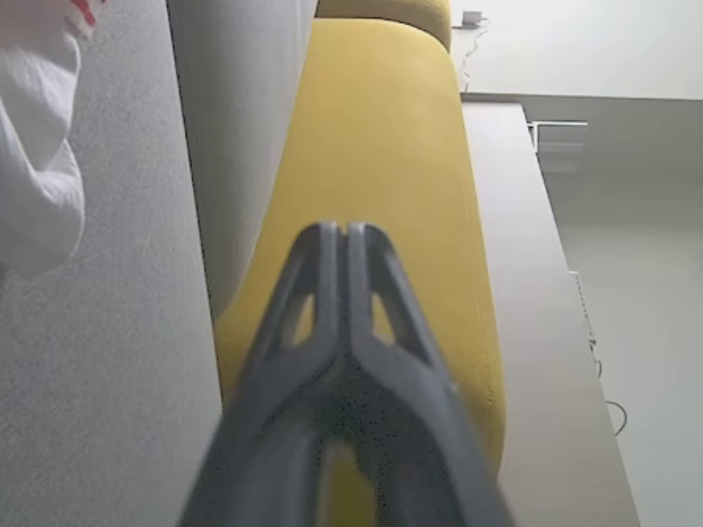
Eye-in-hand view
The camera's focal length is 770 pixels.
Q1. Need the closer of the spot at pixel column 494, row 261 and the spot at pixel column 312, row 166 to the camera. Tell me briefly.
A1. Closer: the spot at pixel column 312, row 166

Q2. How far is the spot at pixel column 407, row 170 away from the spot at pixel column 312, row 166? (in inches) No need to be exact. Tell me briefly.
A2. Roughly 6 inches in a straight line.

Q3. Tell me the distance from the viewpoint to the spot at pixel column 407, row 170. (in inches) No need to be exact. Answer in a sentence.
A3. I'd estimate 46 inches.

